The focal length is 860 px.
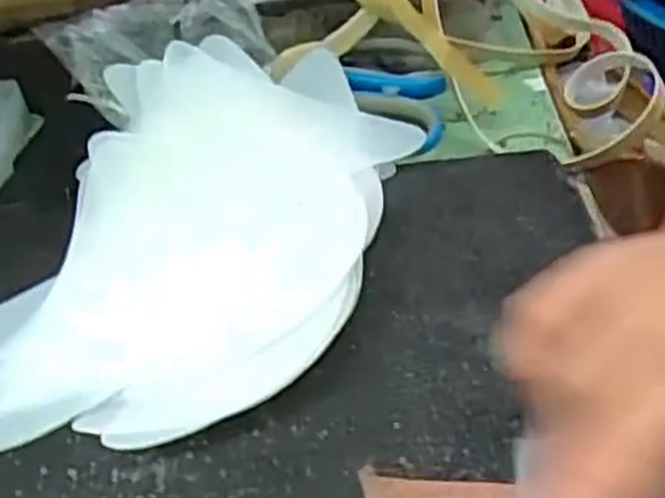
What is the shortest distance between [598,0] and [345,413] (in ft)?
1.806

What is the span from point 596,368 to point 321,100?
27.6 centimetres

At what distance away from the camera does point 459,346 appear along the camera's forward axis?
35.9 centimetres

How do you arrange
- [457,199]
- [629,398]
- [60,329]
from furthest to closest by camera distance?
[457,199], [60,329], [629,398]

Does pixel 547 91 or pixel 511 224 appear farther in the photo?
pixel 547 91

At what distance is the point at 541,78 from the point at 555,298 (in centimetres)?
32.8

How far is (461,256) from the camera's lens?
389 mm

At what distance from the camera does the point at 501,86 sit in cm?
53.2

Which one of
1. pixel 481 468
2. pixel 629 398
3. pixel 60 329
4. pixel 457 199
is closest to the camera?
pixel 629 398

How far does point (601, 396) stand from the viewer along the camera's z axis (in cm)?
20.2

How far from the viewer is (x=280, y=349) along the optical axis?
33.9cm

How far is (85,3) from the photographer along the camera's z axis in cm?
51.1

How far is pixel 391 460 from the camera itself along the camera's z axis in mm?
323

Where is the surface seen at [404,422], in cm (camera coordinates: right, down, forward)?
(2.8, 6.8, 33.6)

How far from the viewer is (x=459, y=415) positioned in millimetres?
337

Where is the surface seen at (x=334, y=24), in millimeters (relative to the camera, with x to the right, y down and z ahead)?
(1, -135, 517)

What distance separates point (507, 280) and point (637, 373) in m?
0.174

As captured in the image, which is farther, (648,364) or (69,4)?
(69,4)

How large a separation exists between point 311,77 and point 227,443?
217mm

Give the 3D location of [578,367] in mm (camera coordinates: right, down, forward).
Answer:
(61, 29, 213)

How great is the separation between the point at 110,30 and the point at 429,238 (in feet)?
0.752

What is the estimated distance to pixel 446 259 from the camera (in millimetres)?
389

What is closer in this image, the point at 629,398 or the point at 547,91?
the point at 629,398
